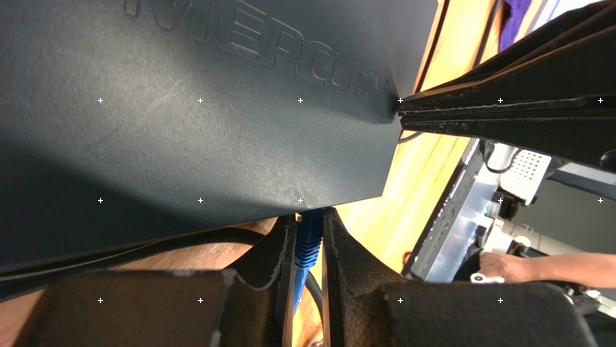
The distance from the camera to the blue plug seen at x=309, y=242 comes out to 0.14 m.
